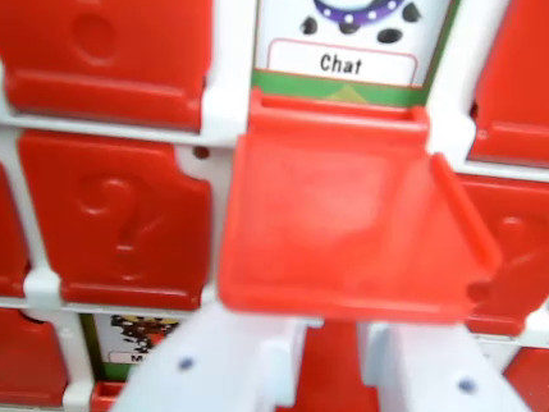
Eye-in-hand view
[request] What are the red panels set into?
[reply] They are set into a white plastic frame laid out as a grid.
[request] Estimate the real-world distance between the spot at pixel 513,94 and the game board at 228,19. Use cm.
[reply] roughly 3.9 cm
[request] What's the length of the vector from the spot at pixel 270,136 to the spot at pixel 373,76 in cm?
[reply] roughly 1.7 cm
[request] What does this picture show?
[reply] A close view of a white board with red flip-down panels, some open to show picture cards, with pale gripper fingers at the bottom edge.
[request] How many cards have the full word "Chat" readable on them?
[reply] Just one
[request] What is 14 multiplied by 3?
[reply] 14 multiplied by 3 is 42.
